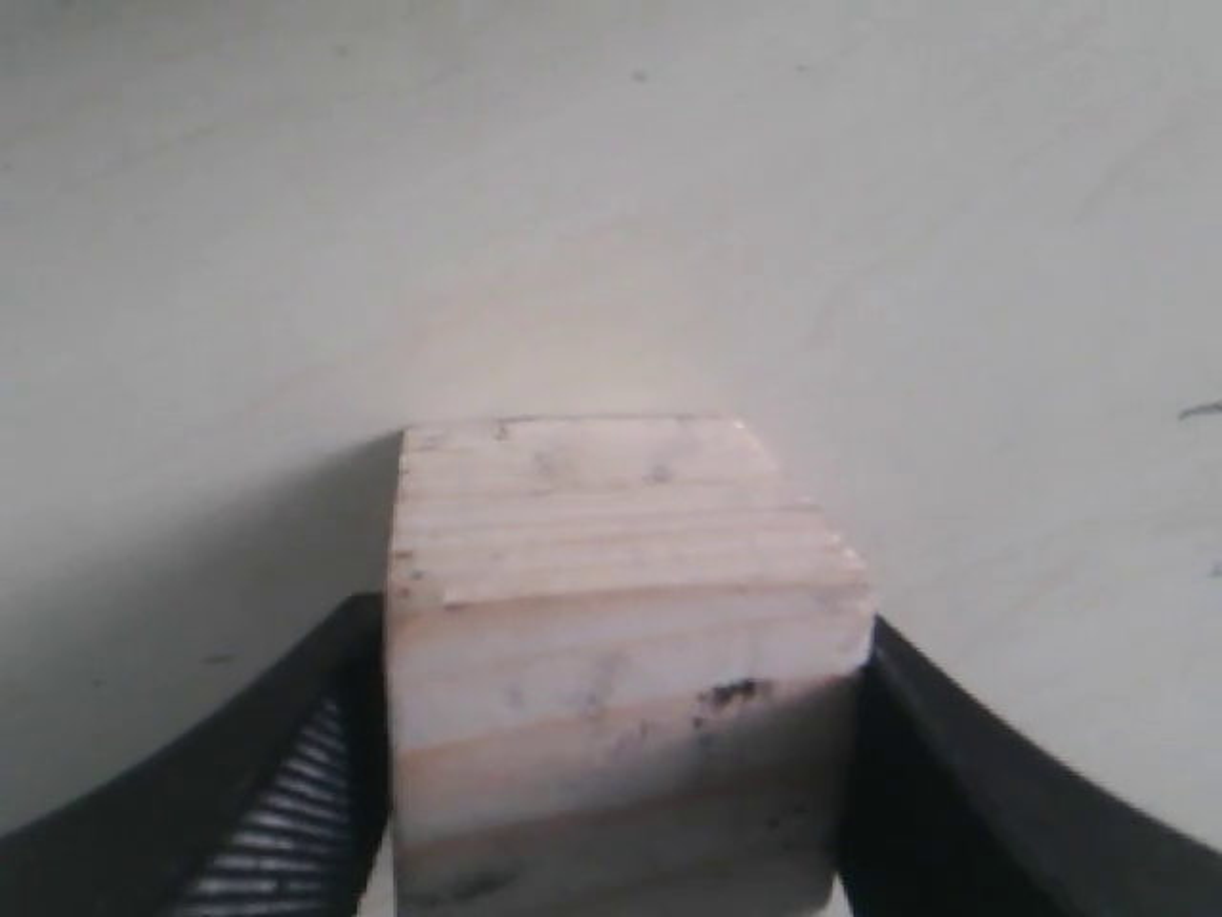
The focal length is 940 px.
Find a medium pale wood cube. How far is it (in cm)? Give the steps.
Position in the image: (621, 633)
Edges: (386, 665), (863, 665)
Apparent span = 863 - 386 = 477 px
Real span ~ 4.8 cm
Distance from the camera = focal length * real span / apparent span = 940 * 4.8 / 477 = 9.5 cm
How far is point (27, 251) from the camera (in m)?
0.117
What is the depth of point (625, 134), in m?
0.125
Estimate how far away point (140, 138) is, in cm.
11.5
